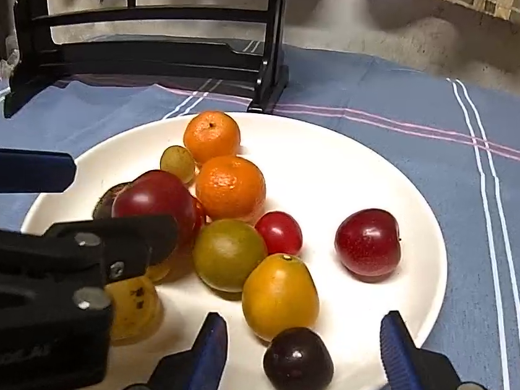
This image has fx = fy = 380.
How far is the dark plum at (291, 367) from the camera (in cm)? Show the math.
True size ≈ 2.7 cm
Edges: (269, 380), (327, 347)
Size in the image = √((327 - 269)² + (380 - 347)²) = 67 px
Distance = focal length × true size / size in the image = 380 × 2.7 / 67 = 15.3 cm
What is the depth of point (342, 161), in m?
0.28
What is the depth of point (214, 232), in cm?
18.9
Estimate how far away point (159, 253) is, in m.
0.12
